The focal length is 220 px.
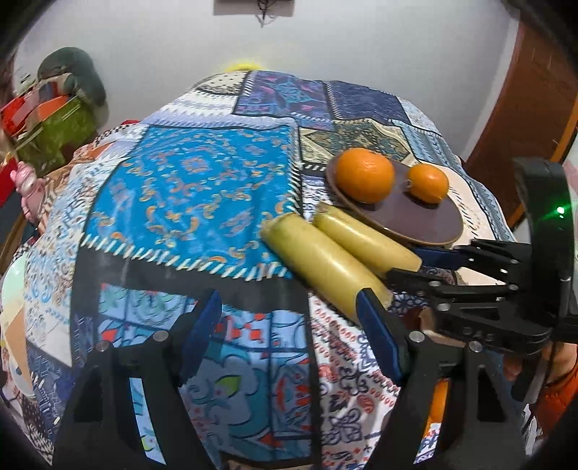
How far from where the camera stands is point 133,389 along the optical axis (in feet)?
0.343

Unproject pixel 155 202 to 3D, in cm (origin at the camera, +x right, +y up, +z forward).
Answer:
(-12.9, 3.0, 18.6)

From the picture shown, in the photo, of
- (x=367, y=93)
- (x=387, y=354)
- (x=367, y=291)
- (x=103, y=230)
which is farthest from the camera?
(x=367, y=93)

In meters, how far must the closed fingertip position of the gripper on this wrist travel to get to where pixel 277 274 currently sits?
0.045

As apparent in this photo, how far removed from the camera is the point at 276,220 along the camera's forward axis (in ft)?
0.595

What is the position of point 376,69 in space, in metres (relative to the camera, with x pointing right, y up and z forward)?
(0.547, 1.026, 1.035)

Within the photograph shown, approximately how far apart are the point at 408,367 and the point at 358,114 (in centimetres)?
49.1

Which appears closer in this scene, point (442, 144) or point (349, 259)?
point (349, 259)

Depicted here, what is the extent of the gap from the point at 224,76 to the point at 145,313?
481mm

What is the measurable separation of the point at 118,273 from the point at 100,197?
82mm

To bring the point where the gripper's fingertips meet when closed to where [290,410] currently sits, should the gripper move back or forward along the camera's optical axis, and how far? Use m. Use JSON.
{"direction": "back", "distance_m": 0.019}

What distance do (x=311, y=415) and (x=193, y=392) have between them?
79mm

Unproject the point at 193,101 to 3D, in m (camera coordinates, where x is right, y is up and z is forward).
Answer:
(-0.182, 0.248, 0.339)

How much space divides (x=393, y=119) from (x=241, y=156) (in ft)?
1.263

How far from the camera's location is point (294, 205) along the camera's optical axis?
0.725ft

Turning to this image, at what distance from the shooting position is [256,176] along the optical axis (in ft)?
0.807

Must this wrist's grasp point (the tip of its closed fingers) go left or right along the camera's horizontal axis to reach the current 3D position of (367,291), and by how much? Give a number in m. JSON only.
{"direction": "right", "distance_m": 0.040}

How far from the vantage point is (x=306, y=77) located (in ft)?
3.508

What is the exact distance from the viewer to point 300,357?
0.136m

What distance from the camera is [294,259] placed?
0.554 feet

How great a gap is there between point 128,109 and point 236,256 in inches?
56.72

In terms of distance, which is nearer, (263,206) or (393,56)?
(263,206)

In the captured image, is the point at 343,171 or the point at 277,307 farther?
the point at 343,171

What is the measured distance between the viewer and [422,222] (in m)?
0.238

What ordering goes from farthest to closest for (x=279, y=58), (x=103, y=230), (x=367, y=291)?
(x=279, y=58) → (x=103, y=230) → (x=367, y=291)

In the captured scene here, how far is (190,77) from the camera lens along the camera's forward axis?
930mm

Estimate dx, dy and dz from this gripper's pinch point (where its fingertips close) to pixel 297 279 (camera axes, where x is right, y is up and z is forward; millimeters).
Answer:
(7, -2, 45)
